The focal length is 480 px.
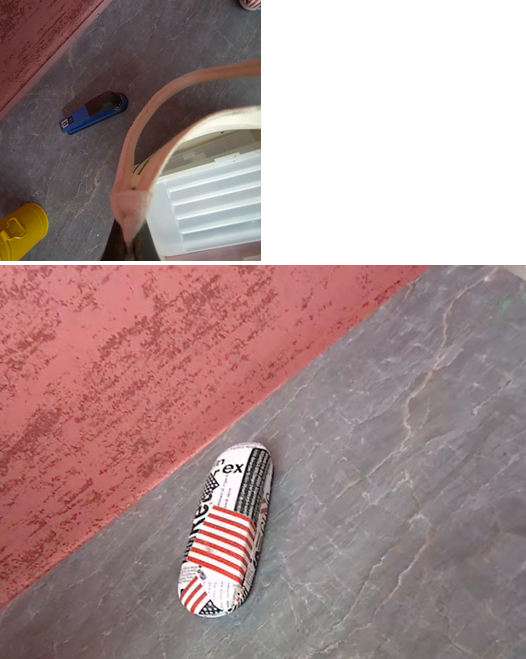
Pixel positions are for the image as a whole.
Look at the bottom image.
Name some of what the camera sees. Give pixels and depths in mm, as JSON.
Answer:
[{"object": "flag-print oval case", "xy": [226, 529], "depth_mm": 396}]

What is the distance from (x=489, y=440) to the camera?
335 mm

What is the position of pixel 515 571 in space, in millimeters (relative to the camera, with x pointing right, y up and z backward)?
(151, -61, -269)

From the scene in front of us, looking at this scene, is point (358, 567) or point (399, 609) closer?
point (399, 609)

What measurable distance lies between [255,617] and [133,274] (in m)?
0.31

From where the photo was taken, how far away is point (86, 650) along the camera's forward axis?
47.0 cm

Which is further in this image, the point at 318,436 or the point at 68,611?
the point at 68,611

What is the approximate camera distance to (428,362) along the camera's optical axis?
422mm

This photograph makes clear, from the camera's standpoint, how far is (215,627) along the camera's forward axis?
384 millimetres

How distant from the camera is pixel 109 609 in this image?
48.7cm

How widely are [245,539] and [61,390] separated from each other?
0.863ft

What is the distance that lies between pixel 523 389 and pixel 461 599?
157 millimetres

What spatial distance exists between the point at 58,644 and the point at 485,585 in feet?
1.43

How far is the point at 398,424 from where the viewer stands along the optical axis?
15.70 inches

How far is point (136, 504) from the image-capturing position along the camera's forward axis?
0.58 metres

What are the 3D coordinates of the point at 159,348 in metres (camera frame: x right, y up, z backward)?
(-0.103, 0.103, -0.515)

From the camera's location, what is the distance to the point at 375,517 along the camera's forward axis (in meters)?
0.35

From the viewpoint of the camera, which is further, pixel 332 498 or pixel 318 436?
pixel 318 436
